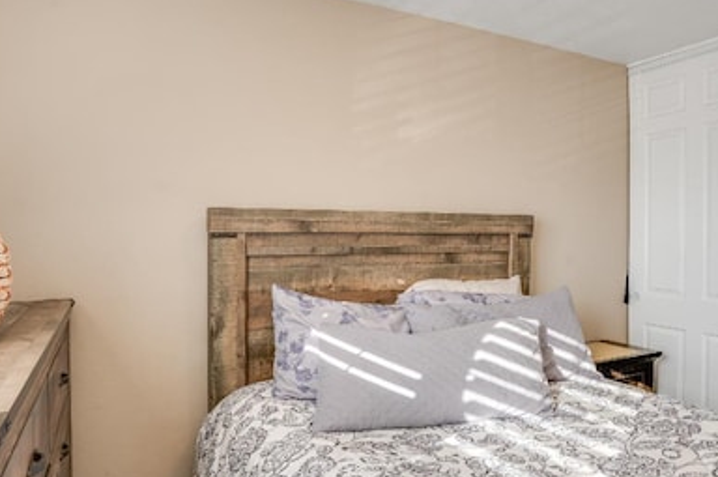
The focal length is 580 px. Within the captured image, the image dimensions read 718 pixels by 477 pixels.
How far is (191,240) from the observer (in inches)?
94.8

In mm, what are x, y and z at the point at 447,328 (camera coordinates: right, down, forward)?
(336, 334, 2143)

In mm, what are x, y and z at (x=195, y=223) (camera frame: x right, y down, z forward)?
(-635, -59, 2412)

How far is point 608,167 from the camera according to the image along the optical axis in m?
3.35

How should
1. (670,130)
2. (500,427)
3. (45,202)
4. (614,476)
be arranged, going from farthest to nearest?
(670,130), (45,202), (500,427), (614,476)

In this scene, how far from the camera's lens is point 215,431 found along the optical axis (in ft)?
7.11

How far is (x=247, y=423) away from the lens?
1.97 metres

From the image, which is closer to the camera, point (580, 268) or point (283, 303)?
point (283, 303)

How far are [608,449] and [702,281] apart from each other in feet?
6.21

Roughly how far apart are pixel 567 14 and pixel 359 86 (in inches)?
42.1

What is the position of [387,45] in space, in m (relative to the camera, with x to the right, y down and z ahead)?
(0.15, -0.91, 2.76)

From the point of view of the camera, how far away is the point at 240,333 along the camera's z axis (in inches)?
95.6

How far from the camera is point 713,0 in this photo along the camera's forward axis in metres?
2.47

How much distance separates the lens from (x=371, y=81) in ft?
8.95

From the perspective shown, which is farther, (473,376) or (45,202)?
(45,202)

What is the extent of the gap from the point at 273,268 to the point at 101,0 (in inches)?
46.6

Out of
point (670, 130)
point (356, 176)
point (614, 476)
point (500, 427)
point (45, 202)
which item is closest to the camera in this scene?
point (614, 476)

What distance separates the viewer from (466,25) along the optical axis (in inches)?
115

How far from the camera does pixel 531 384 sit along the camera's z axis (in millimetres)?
1919

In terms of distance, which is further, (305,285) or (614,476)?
(305,285)

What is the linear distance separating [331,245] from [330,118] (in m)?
0.57

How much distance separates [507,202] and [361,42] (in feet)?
3.67

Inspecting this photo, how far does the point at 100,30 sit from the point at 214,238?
863 millimetres
